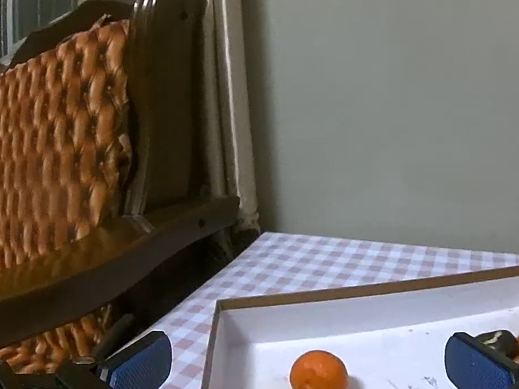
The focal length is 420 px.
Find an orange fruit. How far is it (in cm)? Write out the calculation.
Location: (317, 374)
Opposite edges: (291, 370), (347, 377)
Span in pixels = sqrt((347 - 291)^2 + (377 - 370)^2) = 56 px
Actual span: about 3.8 cm
Depth = focal length * actual span / span in pixels = 420 * 3.8 / 56 = 28.5 cm
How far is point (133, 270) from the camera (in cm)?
41.4
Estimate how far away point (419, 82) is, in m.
0.524
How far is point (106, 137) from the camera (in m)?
0.496
